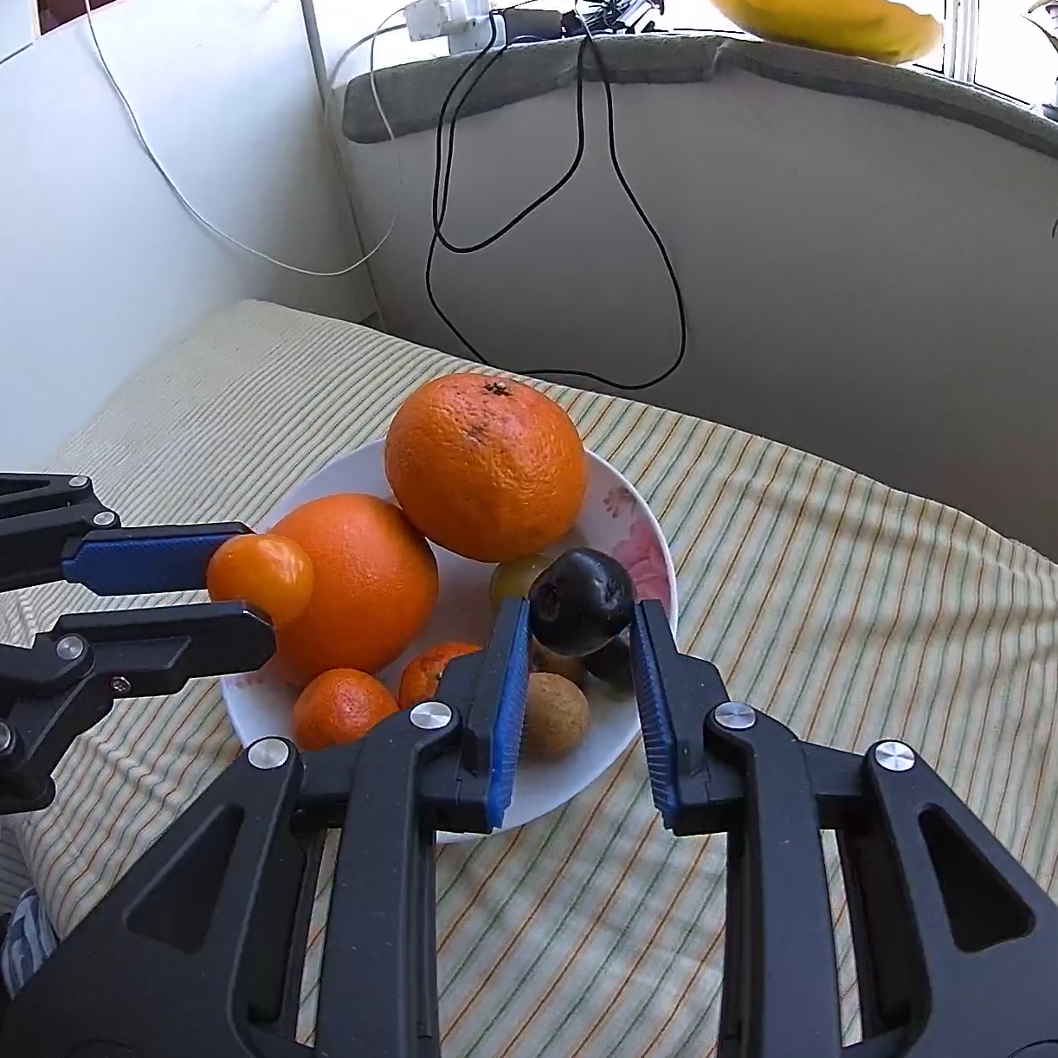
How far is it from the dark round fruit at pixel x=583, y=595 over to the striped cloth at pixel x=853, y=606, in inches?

5.5 inches.

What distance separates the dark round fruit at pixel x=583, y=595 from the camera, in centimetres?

11.2 centimetres.

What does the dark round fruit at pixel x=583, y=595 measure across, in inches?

1.0 inches.

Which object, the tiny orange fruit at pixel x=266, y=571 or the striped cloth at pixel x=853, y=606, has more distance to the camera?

The striped cloth.

